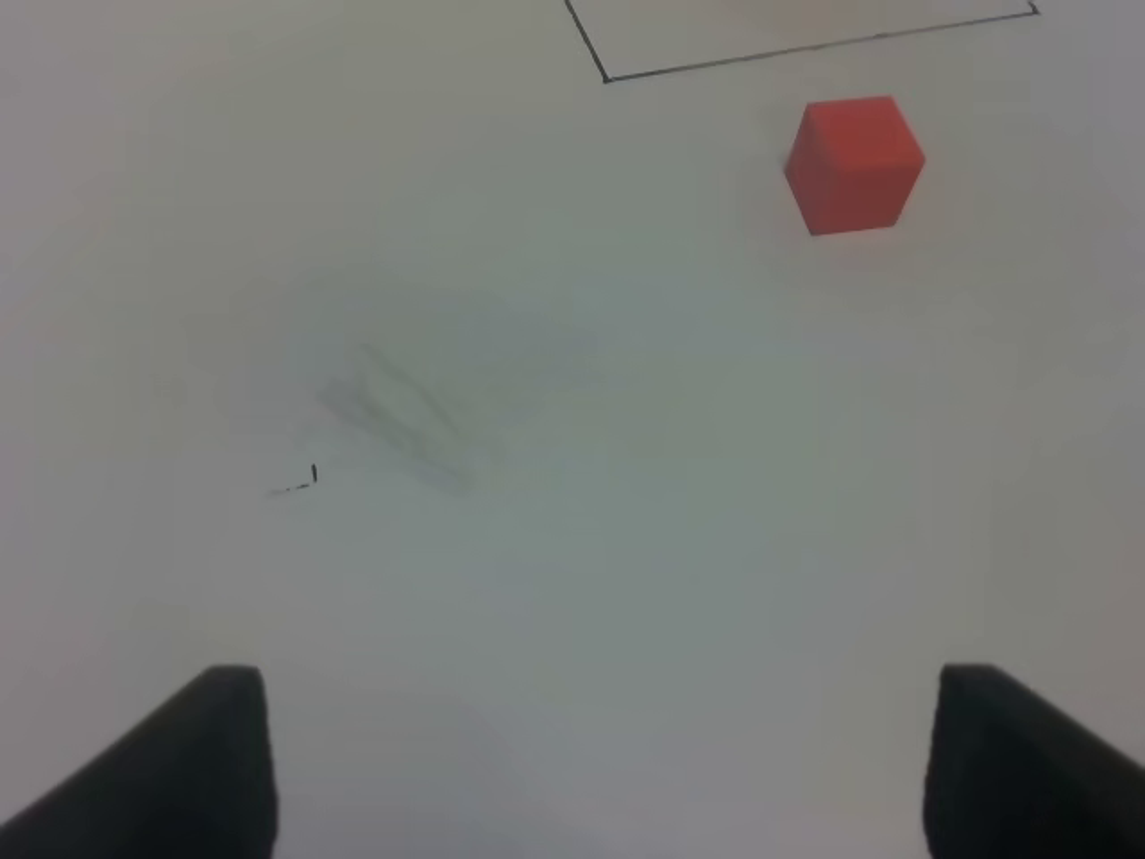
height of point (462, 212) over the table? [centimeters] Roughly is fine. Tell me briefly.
Measured up from the table, point (462, 212) is at 0 cm.

